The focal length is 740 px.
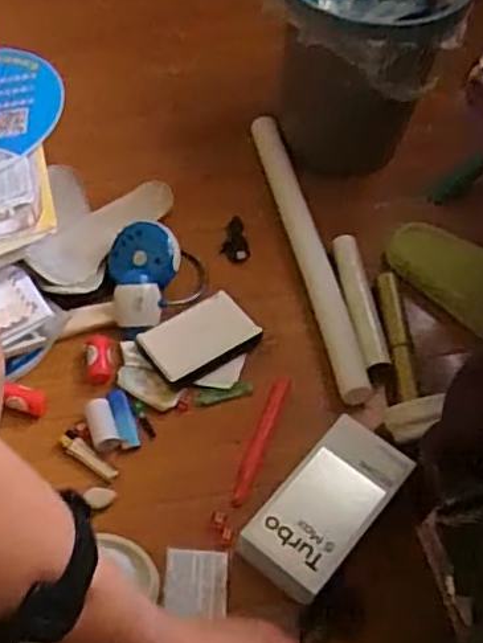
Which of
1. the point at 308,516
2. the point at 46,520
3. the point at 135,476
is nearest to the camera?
the point at 46,520

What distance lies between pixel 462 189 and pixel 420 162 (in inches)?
2.76

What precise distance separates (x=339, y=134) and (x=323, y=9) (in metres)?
0.19

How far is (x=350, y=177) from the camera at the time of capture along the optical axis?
3.653 feet

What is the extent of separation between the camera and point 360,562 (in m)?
0.75

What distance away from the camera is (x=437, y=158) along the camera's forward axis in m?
1.04

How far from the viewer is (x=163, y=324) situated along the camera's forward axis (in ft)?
3.04

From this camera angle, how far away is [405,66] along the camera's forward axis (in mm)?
944

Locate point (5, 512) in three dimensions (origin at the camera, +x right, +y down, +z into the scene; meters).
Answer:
(-0.097, 0.079, 0.292)

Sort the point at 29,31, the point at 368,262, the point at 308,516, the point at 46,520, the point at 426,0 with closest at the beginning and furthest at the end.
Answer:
the point at 46,520 → the point at 308,516 → the point at 426,0 → the point at 368,262 → the point at 29,31

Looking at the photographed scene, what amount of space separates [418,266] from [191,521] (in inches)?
18.36

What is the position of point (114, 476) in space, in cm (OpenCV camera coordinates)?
(-14.7, 18.1, 83.9)

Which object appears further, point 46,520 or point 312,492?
point 312,492

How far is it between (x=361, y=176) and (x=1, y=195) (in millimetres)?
507

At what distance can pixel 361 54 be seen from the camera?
94.4cm

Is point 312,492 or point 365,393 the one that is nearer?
point 312,492

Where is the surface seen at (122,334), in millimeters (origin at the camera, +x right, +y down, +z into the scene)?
(-153, 17, 938)

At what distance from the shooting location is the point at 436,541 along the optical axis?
63.8 cm

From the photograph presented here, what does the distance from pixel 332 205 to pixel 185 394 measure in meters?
0.40

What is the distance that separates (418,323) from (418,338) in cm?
2.0

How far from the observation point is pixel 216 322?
0.91 metres

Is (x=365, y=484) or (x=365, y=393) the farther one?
(x=365, y=393)

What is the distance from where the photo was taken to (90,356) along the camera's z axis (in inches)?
35.68
